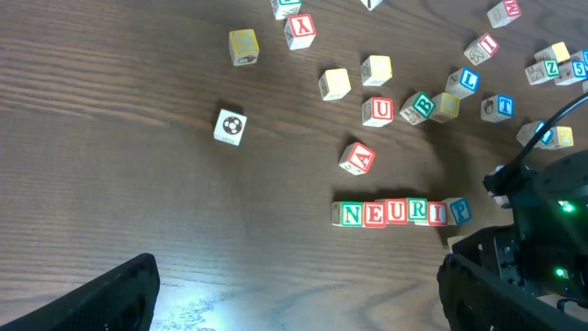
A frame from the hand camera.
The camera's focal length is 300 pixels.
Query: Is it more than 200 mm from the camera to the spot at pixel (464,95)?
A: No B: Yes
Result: B
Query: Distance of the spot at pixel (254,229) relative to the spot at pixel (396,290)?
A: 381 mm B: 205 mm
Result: B
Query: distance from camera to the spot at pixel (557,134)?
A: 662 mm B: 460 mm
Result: B
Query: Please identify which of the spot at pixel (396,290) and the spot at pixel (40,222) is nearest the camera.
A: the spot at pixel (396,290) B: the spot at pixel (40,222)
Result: B
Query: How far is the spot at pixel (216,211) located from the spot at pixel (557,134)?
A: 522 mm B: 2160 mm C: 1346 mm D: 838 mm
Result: A
